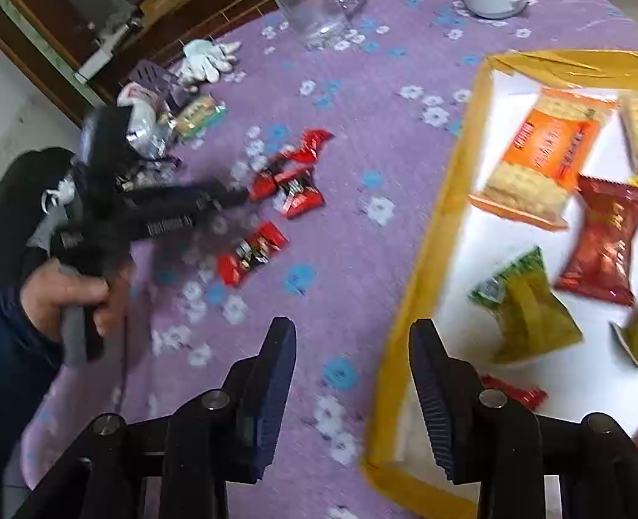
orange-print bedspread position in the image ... Orange-print bedspread not found.
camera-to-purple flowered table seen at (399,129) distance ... 325 mm.
